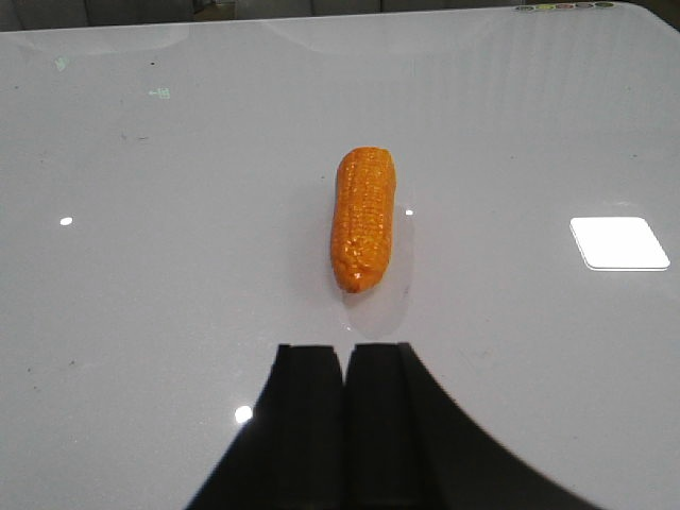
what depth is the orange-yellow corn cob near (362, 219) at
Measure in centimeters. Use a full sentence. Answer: The estimated depth of the orange-yellow corn cob near (362, 219) from the camera is 32.7 cm.
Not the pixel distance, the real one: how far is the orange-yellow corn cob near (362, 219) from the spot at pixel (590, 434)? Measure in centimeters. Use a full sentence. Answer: In the real scene, the orange-yellow corn cob near (362, 219) and the spot at pixel (590, 434) are separated by 16.6 cm, point to point.
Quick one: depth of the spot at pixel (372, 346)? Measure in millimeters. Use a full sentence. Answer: The range from the camera to the spot at pixel (372, 346) is 110 mm.
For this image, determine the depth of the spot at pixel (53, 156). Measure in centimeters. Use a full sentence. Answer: The camera is separated from the spot at pixel (53, 156) by 49.4 cm.
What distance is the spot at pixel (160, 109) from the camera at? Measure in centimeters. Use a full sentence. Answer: The distance between the lens and the spot at pixel (160, 109) is 56.2 cm.
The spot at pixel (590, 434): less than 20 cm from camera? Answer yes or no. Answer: No
